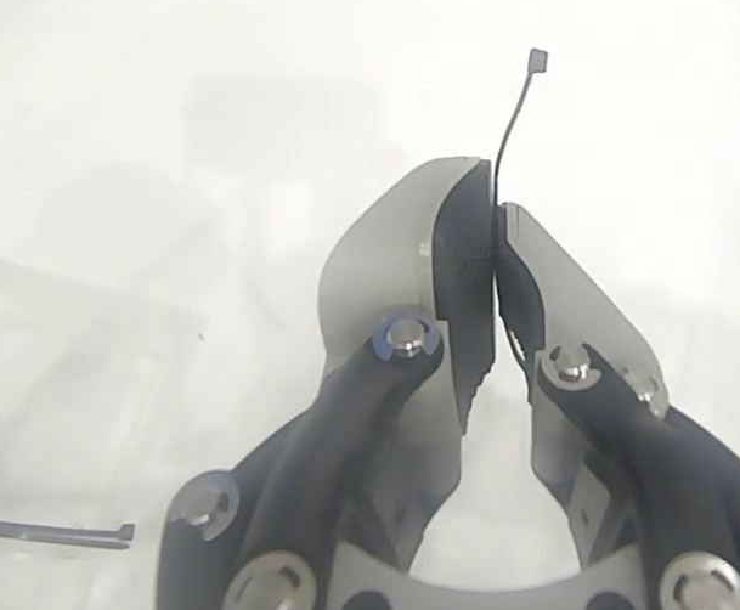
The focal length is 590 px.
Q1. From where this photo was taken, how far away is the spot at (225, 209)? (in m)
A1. 0.241 m

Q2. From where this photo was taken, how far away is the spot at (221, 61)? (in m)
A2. 0.229 m

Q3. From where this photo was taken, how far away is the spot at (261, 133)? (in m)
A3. 0.239 m

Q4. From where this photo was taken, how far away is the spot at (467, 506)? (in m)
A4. 0.296 m

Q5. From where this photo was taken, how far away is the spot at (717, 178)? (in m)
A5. 0.317 m

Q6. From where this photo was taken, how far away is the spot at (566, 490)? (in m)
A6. 0.093 m

